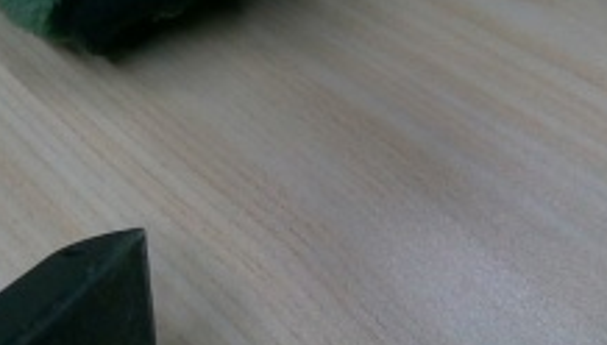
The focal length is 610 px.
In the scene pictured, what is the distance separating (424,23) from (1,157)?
0.293 feet

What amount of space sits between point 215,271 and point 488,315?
1.85 inches

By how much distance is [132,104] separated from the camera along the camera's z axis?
12.7 centimetres

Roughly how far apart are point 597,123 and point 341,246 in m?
0.056

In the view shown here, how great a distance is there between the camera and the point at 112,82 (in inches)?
5.14

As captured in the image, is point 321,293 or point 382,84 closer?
point 321,293

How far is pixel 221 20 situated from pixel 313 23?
20mm

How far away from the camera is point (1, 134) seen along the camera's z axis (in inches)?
4.97

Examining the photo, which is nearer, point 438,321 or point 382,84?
point 438,321

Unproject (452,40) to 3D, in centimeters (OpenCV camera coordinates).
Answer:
(3.2, -2.8, 12.8)

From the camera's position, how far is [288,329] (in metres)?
0.099

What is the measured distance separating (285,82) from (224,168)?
0.023 meters

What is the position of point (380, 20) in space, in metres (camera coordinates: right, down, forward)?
(0.017, -0.033, 0.133)

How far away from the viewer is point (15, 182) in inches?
4.73

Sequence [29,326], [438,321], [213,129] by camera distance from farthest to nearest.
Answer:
[213,129] > [438,321] > [29,326]

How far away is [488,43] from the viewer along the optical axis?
12.7 centimetres

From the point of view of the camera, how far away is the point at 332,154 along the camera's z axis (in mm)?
116

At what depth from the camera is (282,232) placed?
0.109 meters

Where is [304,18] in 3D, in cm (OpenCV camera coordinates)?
(0.1, -3.3, 13.5)

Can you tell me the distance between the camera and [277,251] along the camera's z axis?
10.7 centimetres

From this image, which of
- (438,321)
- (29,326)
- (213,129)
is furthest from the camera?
(213,129)

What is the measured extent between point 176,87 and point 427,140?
5.2 centimetres

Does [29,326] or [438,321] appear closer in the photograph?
[29,326]
